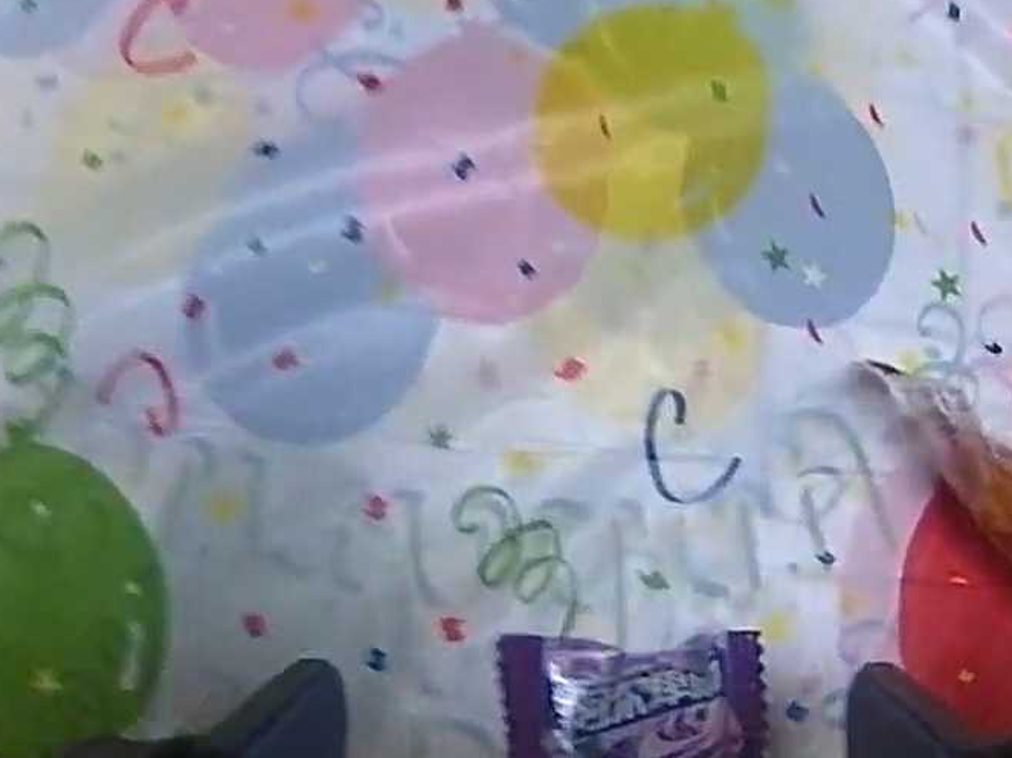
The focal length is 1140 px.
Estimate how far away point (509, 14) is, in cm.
20.2
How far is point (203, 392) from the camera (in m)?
0.179
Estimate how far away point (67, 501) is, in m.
0.171
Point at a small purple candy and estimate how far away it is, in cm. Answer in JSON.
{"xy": [605, 725], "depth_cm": 17.4}
